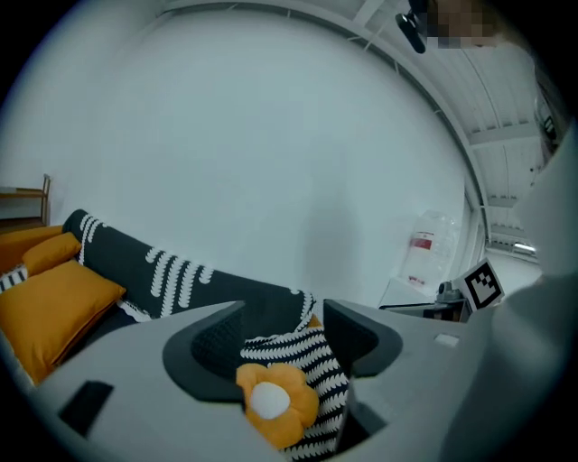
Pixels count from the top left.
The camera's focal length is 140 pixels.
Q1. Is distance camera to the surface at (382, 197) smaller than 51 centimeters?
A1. no

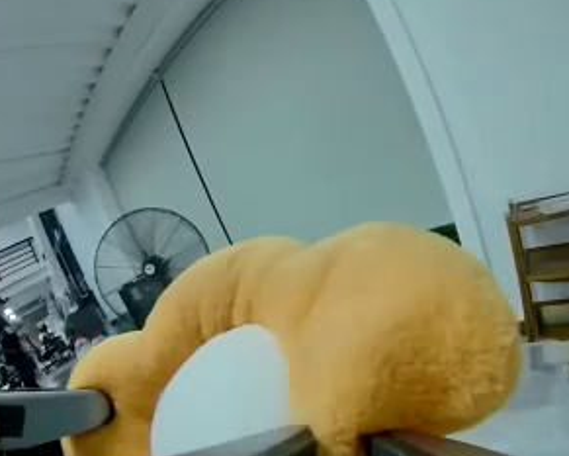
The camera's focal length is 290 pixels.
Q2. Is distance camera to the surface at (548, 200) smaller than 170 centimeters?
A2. yes

